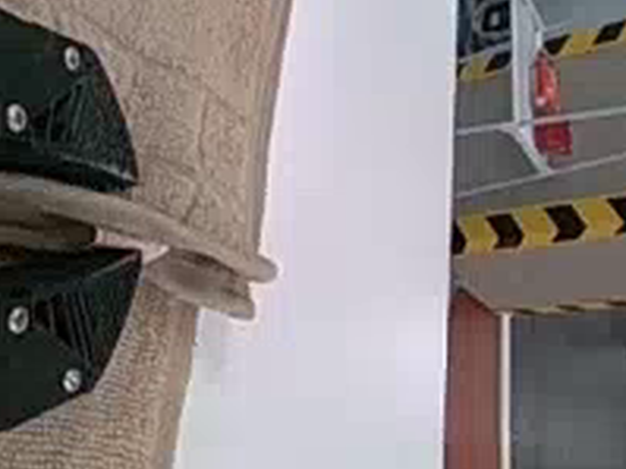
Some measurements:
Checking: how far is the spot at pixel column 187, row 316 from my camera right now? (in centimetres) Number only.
24.2

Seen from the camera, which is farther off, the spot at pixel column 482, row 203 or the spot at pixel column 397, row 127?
spot at pixel column 482, row 203

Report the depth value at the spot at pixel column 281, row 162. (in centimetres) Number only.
30.4

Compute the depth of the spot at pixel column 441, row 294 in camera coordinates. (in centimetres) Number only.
41.8

